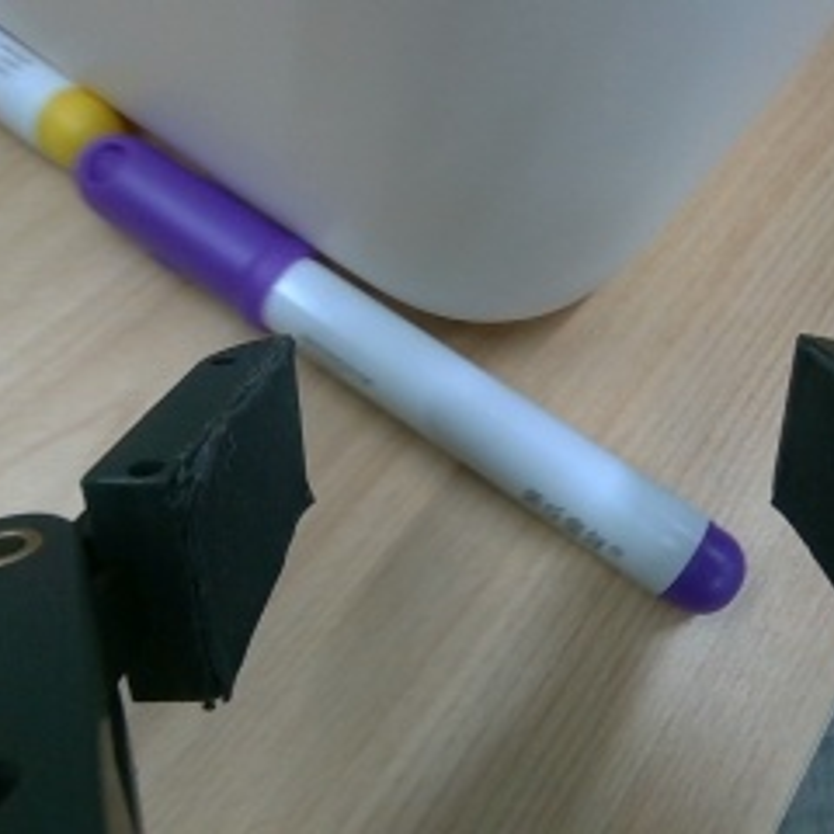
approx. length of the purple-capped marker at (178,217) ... 5.3 in.
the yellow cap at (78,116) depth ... 5.4 in.
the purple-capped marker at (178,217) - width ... 0.6 in.
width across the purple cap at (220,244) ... 0.6 in.
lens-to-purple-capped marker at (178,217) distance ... 5.1 in.
